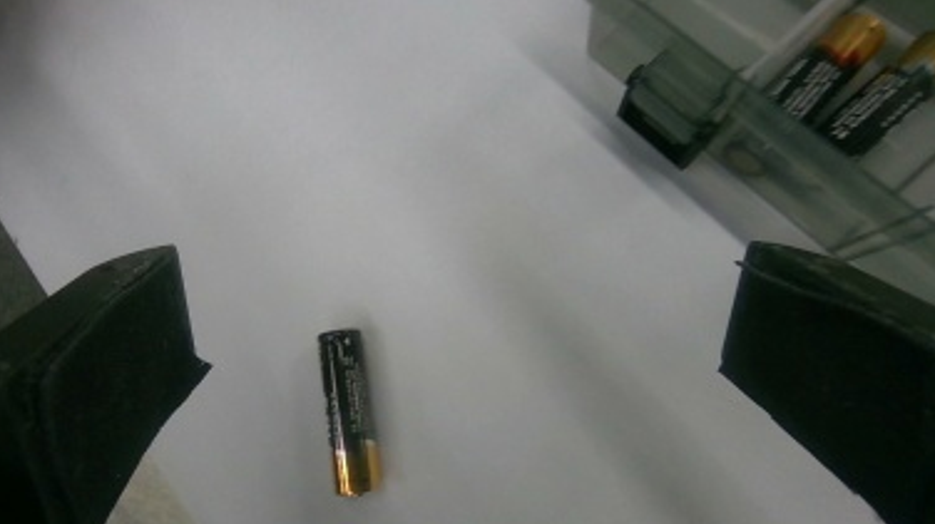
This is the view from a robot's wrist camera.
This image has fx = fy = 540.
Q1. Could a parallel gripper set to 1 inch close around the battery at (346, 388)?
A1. Yes.

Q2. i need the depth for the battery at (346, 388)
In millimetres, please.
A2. 163 millimetres.

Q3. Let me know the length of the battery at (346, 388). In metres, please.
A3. 0.048 metres.

